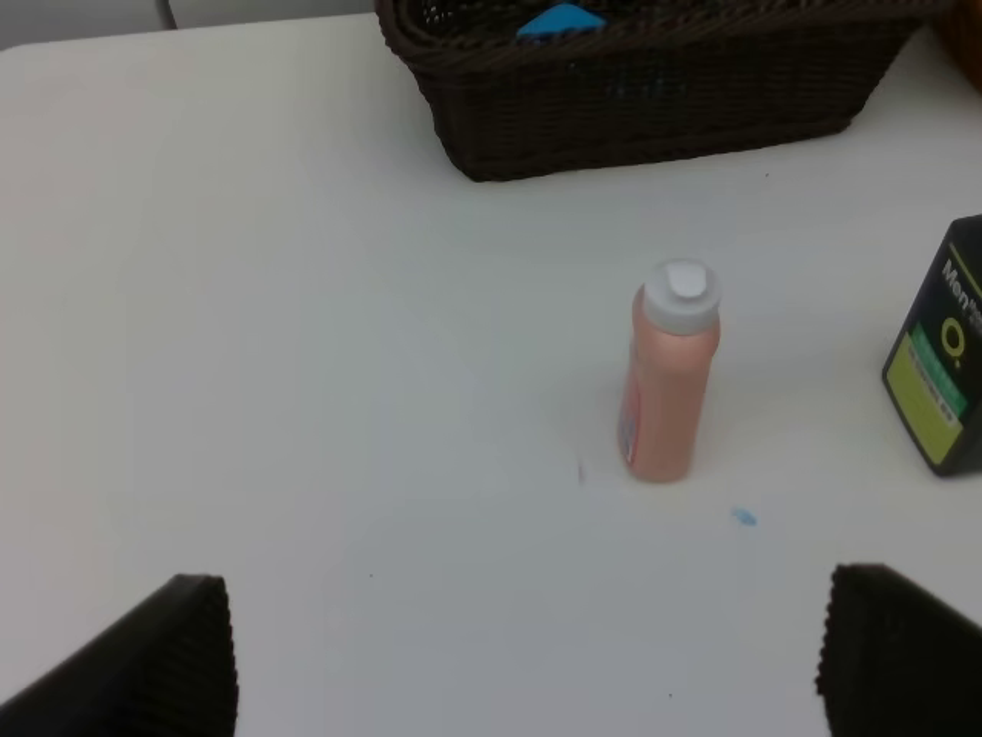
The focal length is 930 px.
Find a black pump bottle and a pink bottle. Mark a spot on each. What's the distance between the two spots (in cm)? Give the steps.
Black pump bottle: pixel (944, 370), depth ≈ 38.9 cm
Pink bottle: pixel (671, 376), depth ≈ 35.8 cm
Difference across the image ≈ 11.8 cm
Depth difference = 38.9 − 35.8 = 3.1 cm
Straight-line distance = √(difference across the image² + depth difference²) = √(11.8² + 3.1²) = 12.2 cm
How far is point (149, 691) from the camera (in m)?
0.097
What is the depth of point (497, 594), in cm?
38.9
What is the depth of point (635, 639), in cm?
37.4
